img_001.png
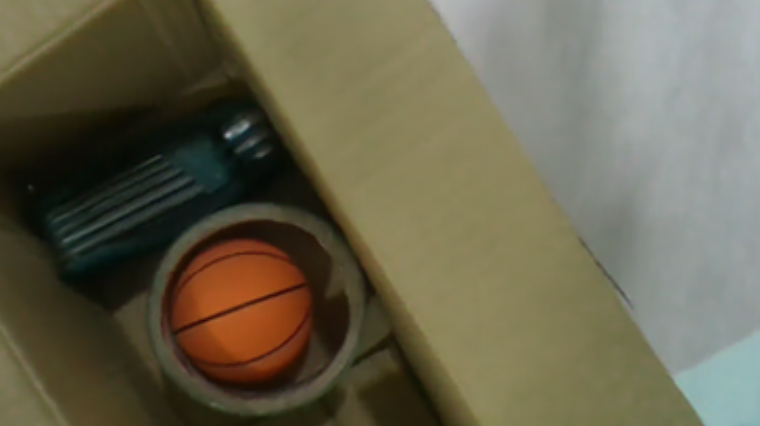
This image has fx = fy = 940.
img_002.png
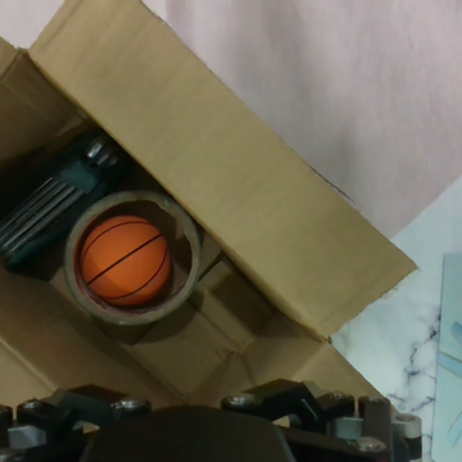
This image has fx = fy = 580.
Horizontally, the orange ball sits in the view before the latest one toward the left.
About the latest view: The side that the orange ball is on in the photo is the left.
